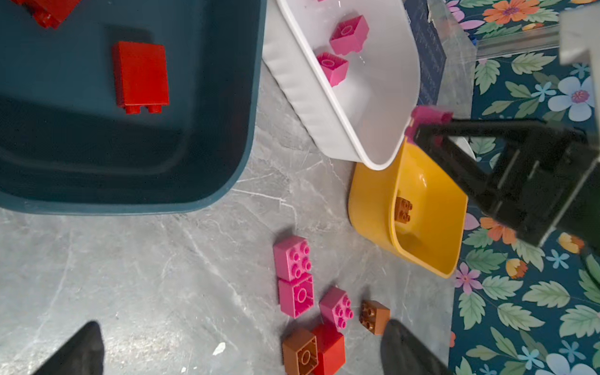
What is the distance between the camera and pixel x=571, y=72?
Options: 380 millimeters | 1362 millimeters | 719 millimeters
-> 719 millimeters
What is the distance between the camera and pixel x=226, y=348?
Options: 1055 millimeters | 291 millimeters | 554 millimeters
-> 291 millimeters
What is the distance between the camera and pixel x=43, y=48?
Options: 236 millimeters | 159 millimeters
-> 159 millimeters
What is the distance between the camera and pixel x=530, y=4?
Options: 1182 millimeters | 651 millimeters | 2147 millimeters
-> 651 millimeters
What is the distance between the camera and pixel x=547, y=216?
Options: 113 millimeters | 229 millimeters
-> 229 millimeters
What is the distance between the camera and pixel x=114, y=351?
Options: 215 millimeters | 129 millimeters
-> 215 millimeters
